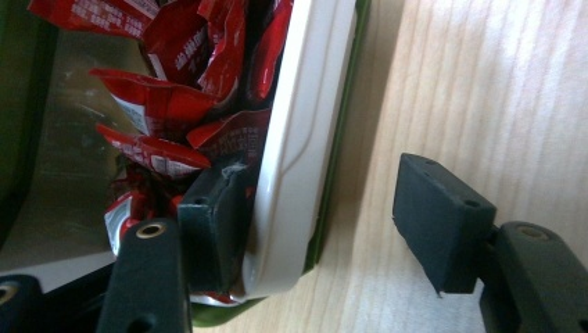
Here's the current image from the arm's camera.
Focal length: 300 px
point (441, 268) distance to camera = 0.07 m
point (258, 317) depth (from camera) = 0.19 m
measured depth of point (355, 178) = 0.14 m
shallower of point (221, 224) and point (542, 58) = point (221, 224)
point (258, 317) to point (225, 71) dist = 0.16 m
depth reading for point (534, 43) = 0.09 m
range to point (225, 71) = 0.09 m
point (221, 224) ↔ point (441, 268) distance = 0.05 m
